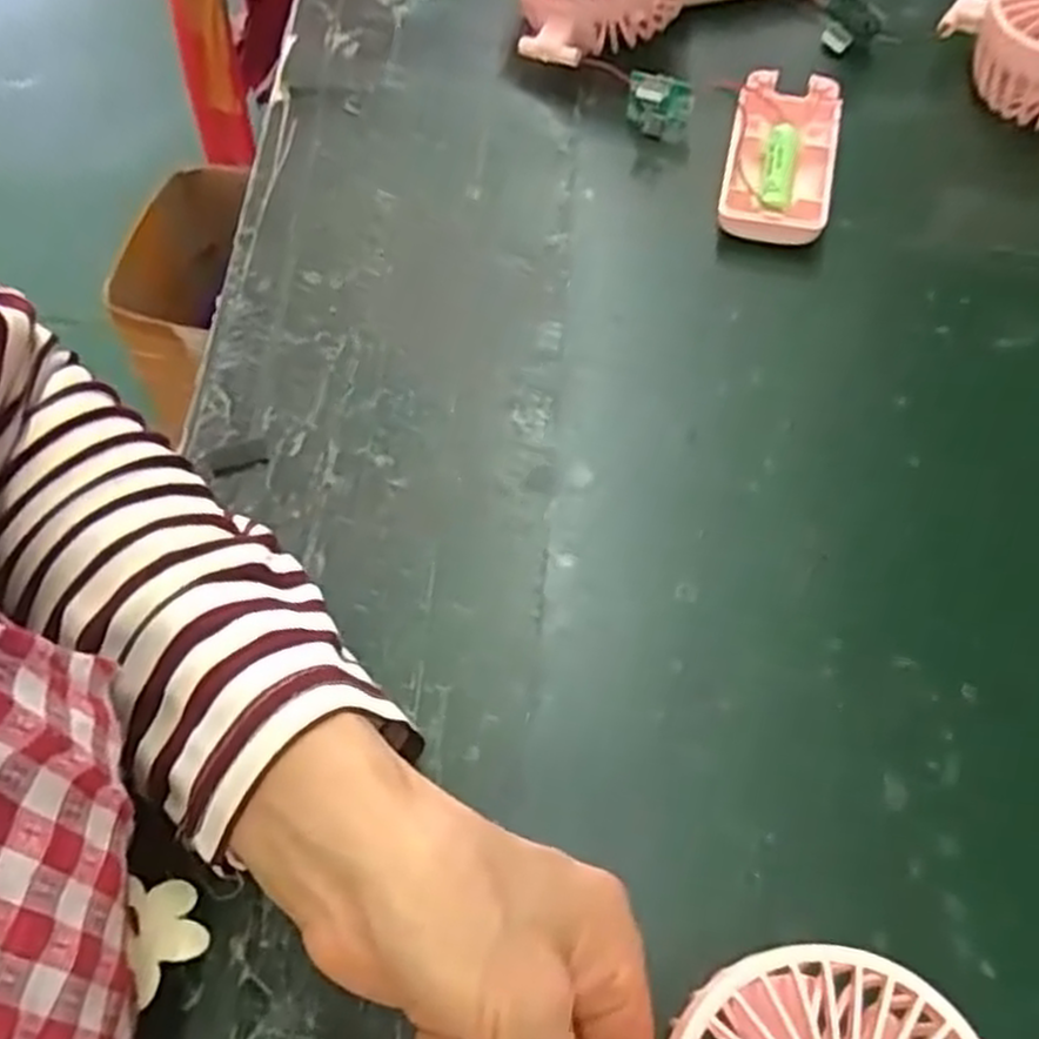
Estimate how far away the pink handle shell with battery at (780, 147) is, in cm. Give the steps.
Opposite edges: (778, 72), (756, 243)
Actual span: about 7.8 cm
Apparent span = sqrt((778 - 756)^2 + (243 - 72)^2) = 172 px
Focal length: about 910 px
Distance = focal length * actual span / apparent span = 910 * 7.8 / 172 = 41.3 cm
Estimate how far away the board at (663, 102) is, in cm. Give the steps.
Opposite edges: (660, 73), (660, 141)
Actual span: about 3.1 cm
Apparent span = 141 - 73 = 68 px
Distance = focal length * actual span / apparent span = 910 * 3.1 / 68 = 41.5 cm
